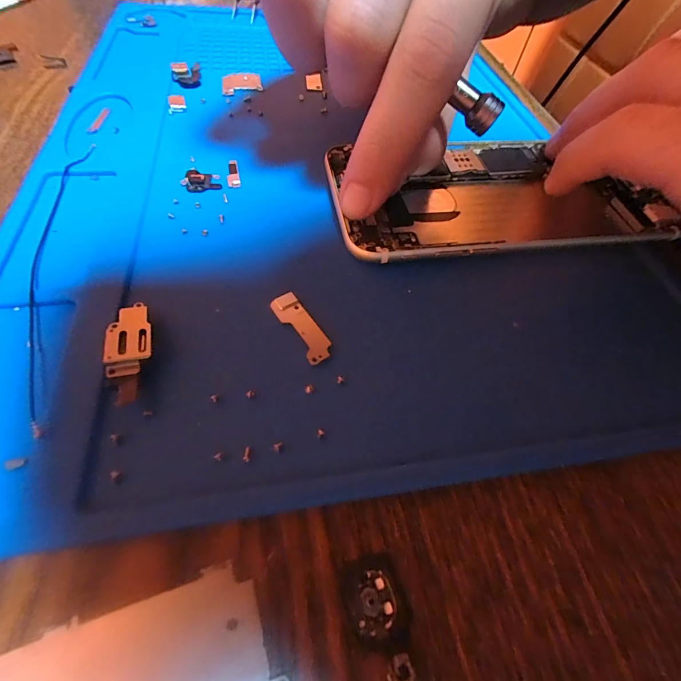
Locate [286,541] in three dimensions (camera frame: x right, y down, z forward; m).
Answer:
(-0.012, 0.043, 0.076)

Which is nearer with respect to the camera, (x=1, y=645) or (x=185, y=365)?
(x=1, y=645)

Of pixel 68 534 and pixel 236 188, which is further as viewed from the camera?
pixel 236 188

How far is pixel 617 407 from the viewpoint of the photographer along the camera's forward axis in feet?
0.322

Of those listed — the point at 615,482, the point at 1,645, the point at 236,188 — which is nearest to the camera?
the point at 1,645

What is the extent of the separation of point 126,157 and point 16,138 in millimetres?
50

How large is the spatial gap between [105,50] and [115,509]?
0.238 meters

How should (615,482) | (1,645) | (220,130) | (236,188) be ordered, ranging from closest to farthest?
(1,645), (615,482), (236,188), (220,130)

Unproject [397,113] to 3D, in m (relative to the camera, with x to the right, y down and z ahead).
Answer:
(0.017, -0.066, 0.102)

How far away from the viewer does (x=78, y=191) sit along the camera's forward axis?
0.131 m

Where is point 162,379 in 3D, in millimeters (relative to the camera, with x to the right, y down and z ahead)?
(-46, 10, 91)

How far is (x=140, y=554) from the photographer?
0.072 meters

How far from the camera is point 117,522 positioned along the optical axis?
0.072 metres

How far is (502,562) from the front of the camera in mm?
77

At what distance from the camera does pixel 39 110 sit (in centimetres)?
16.2

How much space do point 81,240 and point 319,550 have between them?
122mm

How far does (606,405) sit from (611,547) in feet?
0.119

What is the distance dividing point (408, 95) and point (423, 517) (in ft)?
0.366

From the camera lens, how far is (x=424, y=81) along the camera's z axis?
98 millimetres

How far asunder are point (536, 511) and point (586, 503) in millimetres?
13

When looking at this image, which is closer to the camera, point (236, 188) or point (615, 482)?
point (615, 482)

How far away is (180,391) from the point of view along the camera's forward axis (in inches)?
3.54

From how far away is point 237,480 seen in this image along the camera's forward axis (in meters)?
0.079
